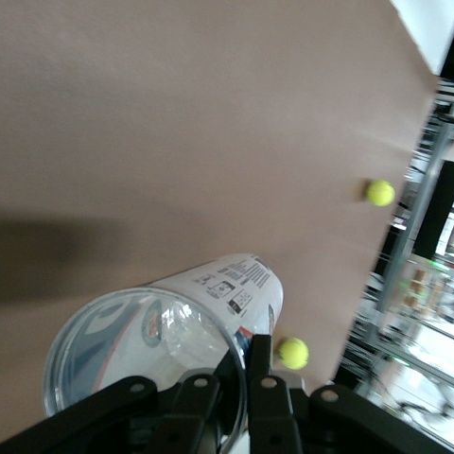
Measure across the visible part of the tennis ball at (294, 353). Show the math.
Actual size ≈ 6.9 cm
Edge pixels: (278, 353), (308, 353)
Size in pixels = 308 − 278 = 30 px
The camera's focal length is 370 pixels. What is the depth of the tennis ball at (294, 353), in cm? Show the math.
Depth = focal length × actual size / size in pixels = 370 × 6.9 / 30 = 85.1 cm
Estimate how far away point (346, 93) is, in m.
0.669
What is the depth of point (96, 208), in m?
0.334
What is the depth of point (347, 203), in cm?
88.6
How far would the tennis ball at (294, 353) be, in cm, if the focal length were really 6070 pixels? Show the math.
Depth = focal length × actual size / size in pixels = 6070 × 6.9 / 30 = 1396.1 cm
